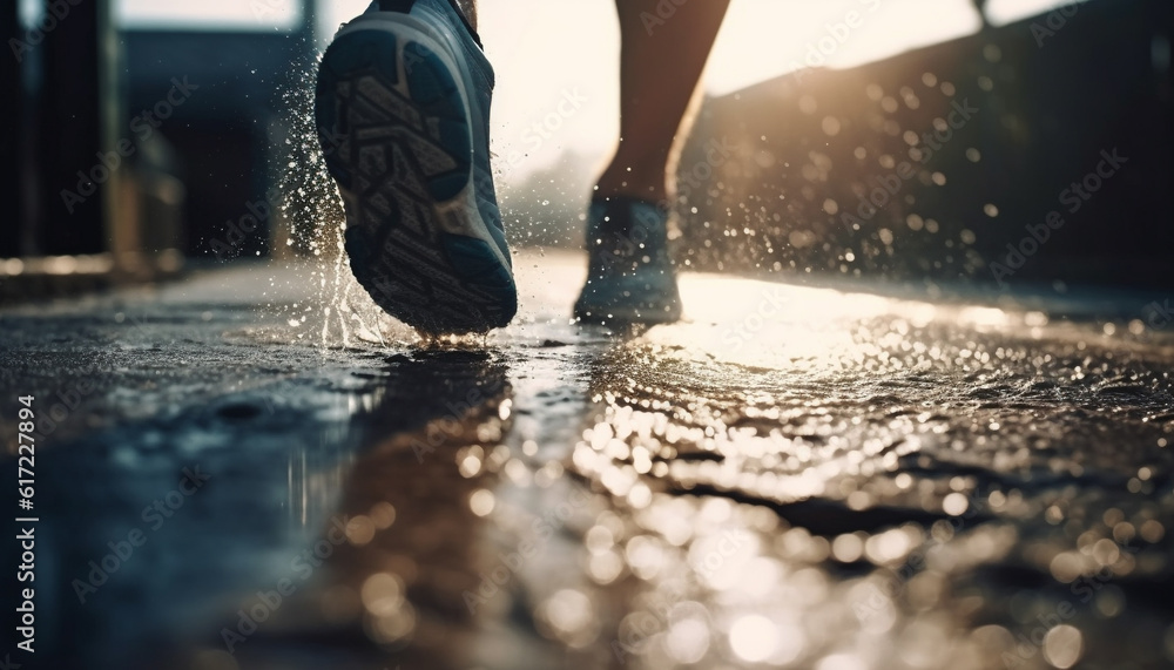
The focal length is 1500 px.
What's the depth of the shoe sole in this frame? approximately 3.3 ft
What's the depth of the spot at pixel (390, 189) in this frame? approximately 3.3 ft
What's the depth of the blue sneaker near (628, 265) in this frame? approximately 4.6 ft
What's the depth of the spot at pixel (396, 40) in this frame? approximately 3.3 ft
